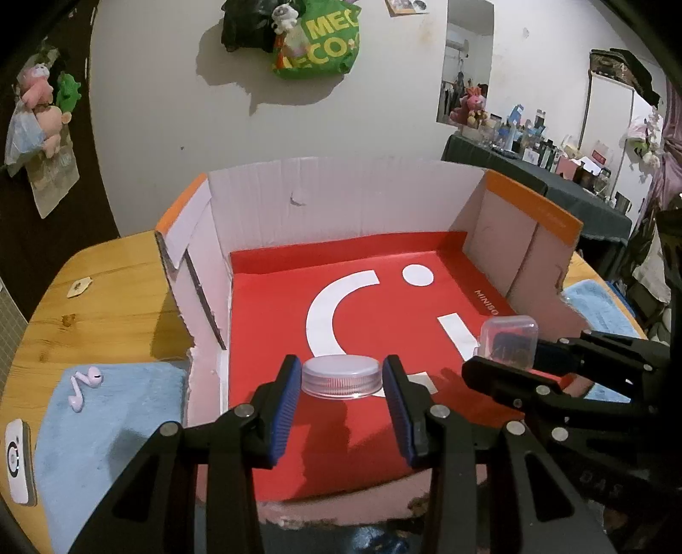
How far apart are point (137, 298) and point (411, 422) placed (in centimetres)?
29.8

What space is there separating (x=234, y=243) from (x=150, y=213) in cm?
132.3

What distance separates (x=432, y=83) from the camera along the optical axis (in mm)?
891

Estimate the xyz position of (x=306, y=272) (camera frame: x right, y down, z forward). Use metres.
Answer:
(-0.034, -0.022, 0.251)

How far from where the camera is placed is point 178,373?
162 mm

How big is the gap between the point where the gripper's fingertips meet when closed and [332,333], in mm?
71

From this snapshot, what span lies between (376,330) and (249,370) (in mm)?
102

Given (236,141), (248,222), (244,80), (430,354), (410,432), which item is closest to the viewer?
(410,432)

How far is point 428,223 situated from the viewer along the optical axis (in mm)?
261

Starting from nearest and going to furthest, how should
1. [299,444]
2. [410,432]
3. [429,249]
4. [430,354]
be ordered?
[410,432], [299,444], [430,354], [429,249]

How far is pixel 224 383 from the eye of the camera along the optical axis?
16.1cm

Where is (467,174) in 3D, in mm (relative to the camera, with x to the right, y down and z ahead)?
(131, -127, 229)

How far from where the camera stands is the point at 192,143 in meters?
0.913

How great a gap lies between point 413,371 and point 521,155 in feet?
4.311

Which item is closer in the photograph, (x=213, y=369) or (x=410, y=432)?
(x=410, y=432)

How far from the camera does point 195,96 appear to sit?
75.9cm

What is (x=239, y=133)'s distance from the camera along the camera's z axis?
0.945 metres

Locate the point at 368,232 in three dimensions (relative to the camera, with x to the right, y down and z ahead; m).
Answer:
(0.026, -0.063, 0.253)

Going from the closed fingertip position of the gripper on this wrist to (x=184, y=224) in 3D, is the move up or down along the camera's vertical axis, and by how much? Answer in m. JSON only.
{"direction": "up", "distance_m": 0.074}

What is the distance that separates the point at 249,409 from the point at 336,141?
1.245 meters

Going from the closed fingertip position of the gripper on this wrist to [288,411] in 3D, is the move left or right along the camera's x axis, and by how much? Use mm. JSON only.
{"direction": "left", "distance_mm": 20}

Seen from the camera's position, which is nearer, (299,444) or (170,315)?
(299,444)

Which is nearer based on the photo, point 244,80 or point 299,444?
point 299,444

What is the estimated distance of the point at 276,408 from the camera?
80 millimetres

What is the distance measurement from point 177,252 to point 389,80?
4.133 feet

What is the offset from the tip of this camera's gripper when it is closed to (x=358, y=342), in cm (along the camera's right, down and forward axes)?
(1.3, 0.1, 6.5)

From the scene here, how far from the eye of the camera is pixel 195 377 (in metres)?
0.120
